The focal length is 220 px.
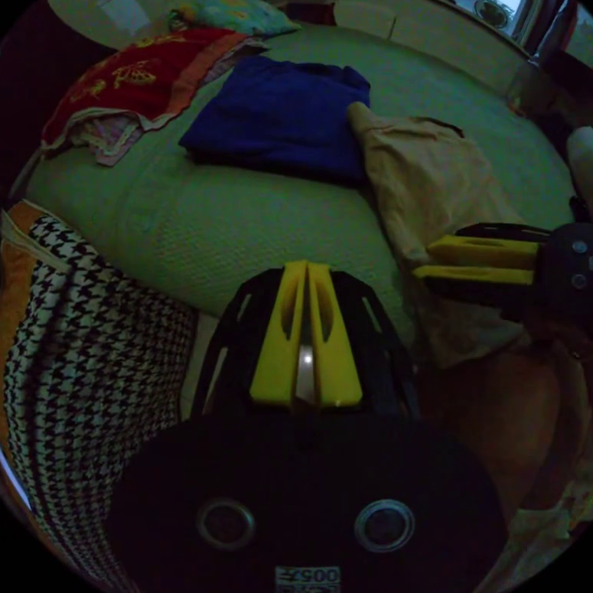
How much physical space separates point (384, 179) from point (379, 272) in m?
0.12

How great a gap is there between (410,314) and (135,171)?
1.553ft

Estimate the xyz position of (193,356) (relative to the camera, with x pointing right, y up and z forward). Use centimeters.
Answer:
(-39.1, -22.8, 75.3)

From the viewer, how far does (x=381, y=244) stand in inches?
10.33

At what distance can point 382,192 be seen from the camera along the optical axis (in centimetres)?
24.9

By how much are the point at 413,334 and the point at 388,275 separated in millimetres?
91

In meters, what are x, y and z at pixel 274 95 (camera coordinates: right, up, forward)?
(-0.045, 0.341, 0.268)

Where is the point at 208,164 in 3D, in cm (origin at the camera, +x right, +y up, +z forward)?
(-13.8, 19.8, 27.5)

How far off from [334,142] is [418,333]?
30.0 centimetres

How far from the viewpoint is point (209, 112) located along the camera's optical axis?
0.24 meters

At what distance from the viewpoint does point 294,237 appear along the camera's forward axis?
0.26 meters

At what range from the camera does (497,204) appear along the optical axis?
25.3 cm

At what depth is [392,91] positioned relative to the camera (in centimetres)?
33.7

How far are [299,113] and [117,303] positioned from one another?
0.47 m

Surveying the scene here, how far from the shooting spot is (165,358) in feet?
1.69

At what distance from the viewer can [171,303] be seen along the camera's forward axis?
0.54 meters

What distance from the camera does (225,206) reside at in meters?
0.26

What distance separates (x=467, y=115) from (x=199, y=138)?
0.69m
